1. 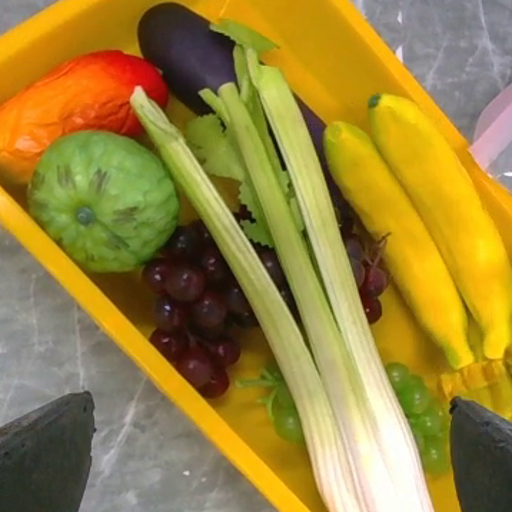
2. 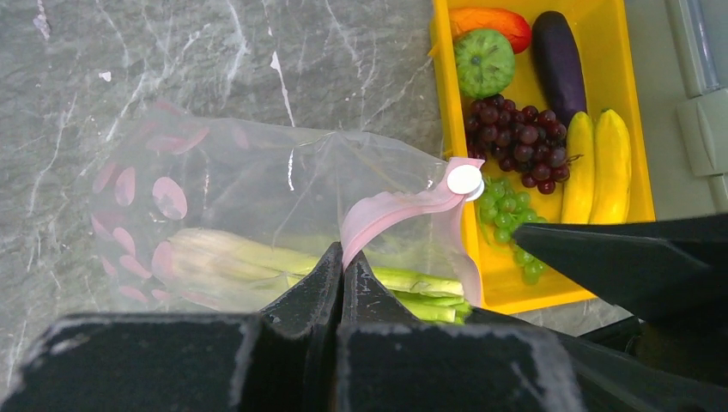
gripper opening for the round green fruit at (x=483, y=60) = 2 in
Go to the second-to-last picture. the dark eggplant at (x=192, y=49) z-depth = 14 in
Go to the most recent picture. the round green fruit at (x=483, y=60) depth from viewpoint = 15 in
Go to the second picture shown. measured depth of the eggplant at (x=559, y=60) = 18 in
